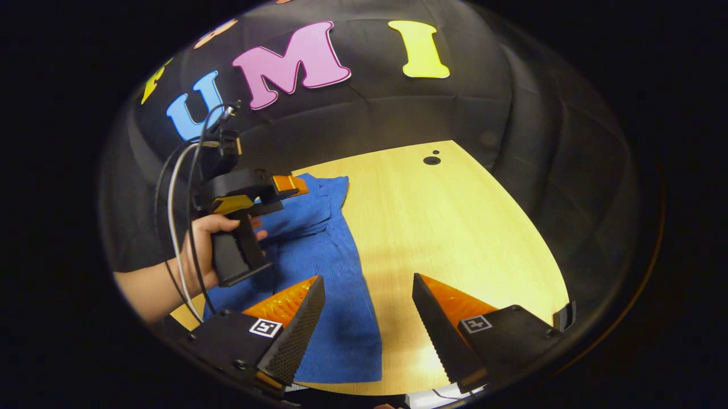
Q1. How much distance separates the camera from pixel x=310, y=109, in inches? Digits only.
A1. 19.2

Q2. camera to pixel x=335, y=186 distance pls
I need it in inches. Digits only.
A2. 19.5

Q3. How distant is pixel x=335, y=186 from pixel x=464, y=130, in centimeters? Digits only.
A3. 53.0

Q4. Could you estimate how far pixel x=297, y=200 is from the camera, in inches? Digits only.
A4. 19.7

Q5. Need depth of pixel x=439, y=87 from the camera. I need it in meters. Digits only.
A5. 0.420

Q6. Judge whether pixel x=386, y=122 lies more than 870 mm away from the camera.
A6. no

